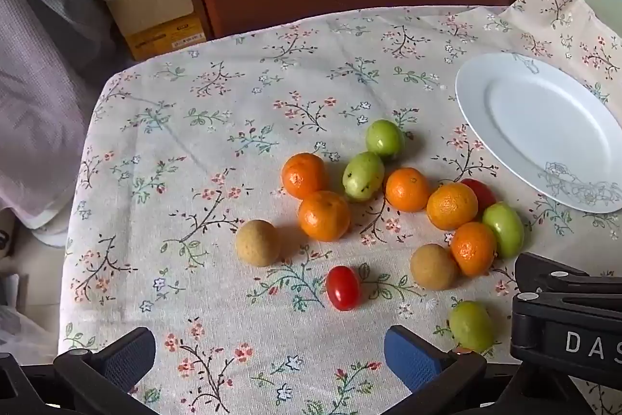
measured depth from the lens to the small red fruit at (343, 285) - 7.8 inches
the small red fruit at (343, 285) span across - 0.8 inches
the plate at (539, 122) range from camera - 9.9 inches
